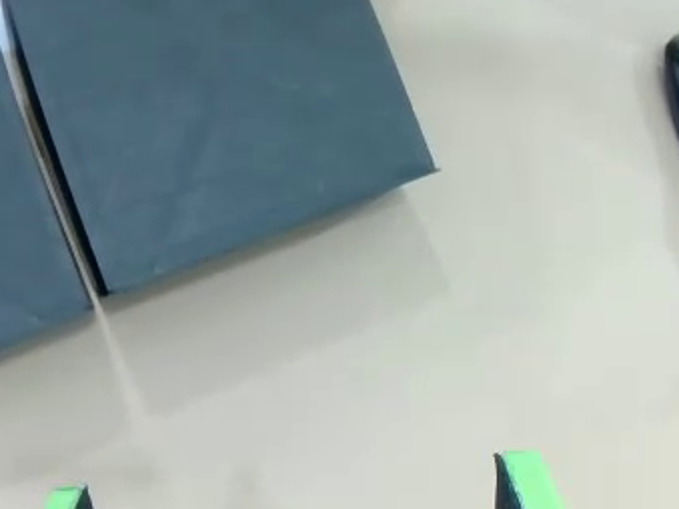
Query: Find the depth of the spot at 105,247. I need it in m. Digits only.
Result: 0.378
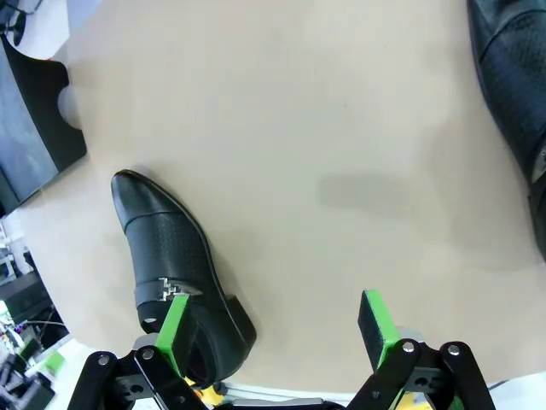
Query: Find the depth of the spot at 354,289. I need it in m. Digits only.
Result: 0.296
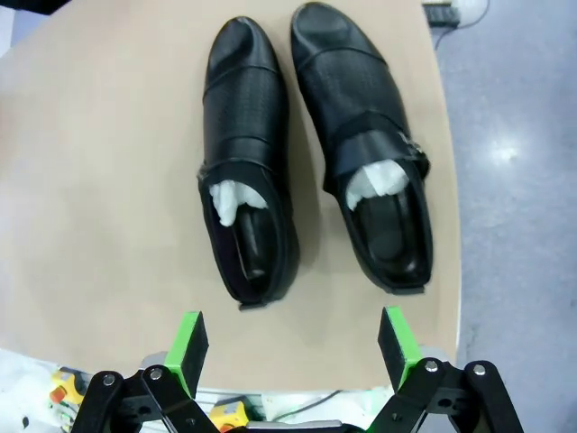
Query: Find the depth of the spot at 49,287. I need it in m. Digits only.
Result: 0.433
